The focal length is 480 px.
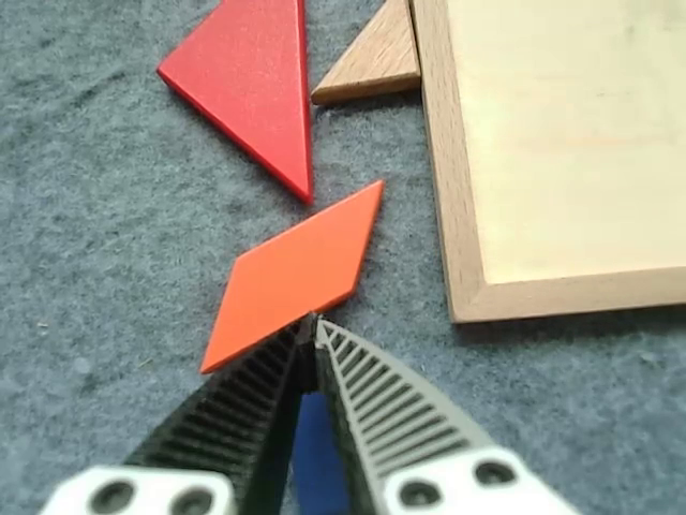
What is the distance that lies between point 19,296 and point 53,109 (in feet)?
0.21

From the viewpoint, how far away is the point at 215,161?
156 millimetres

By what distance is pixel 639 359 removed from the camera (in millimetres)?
133

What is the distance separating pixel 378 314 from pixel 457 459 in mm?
70

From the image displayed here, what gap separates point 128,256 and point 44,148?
0.05 m

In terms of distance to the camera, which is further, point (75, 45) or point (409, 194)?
point (75, 45)

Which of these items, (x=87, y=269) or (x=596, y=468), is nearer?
(x=596, y=468)

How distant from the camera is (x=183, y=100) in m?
0.16

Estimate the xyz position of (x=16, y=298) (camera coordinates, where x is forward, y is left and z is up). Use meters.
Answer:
(0.153, 0.103, -0.013)

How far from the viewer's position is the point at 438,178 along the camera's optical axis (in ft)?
0.47

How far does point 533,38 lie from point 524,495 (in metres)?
0.14

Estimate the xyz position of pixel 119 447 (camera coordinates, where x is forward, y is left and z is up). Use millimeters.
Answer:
(141, 65, -55)

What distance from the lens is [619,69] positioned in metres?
0.15

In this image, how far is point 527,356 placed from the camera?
13.6 cm

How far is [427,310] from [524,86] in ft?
0.25

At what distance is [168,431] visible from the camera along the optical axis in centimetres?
8.7

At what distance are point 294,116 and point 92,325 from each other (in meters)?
0.09

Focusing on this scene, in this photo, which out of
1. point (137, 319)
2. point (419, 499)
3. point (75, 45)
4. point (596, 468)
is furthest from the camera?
point (75, 45)

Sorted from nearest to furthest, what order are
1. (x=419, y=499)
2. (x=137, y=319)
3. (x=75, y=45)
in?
(x=419, y=499) → (x=137, y=319) → (x=75, y=45)

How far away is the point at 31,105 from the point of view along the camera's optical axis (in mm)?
166

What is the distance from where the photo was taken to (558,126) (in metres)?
0.15

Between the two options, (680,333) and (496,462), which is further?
(680,333)

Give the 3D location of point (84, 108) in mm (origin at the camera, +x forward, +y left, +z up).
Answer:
(164, 87, 50)
